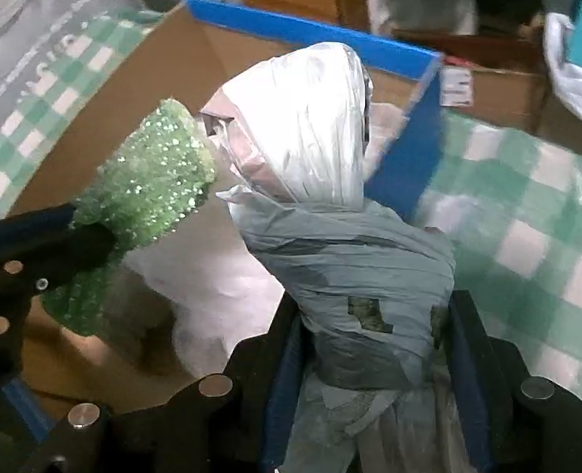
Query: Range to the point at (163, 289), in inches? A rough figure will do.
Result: About 10 inches.
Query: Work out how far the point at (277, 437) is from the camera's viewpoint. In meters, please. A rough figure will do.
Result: About 0.08 meters.
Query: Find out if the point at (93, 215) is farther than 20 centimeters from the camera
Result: No.
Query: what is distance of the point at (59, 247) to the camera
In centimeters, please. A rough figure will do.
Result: About 15 centimeters.
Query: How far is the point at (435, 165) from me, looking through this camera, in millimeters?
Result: About 309 millimeters.
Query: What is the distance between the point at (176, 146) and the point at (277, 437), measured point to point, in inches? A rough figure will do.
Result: About 5 inches.
